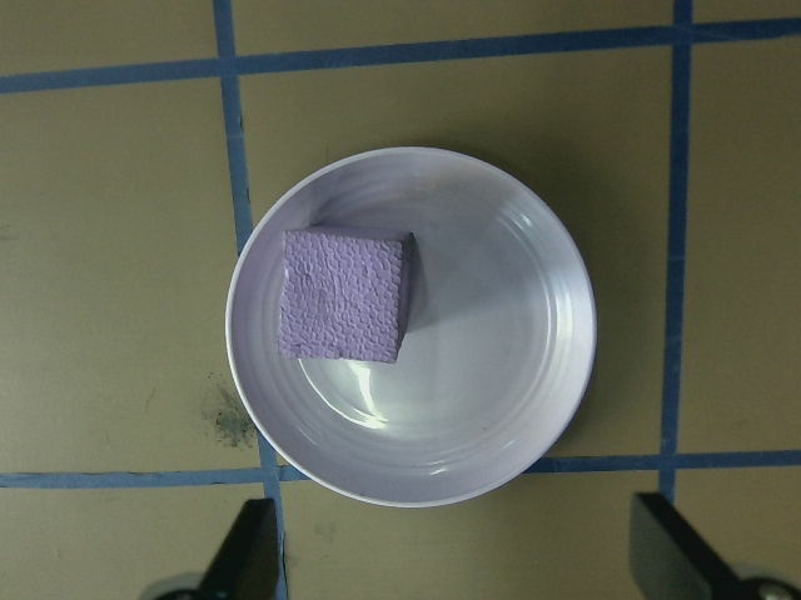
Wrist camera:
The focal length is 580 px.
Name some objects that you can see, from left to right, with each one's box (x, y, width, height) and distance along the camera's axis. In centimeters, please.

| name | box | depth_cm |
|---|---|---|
| white plate | [227, 148, 369, 358] | 33.3 |
| purple foam block | [279, 226, 135, 136] | 26.4 |

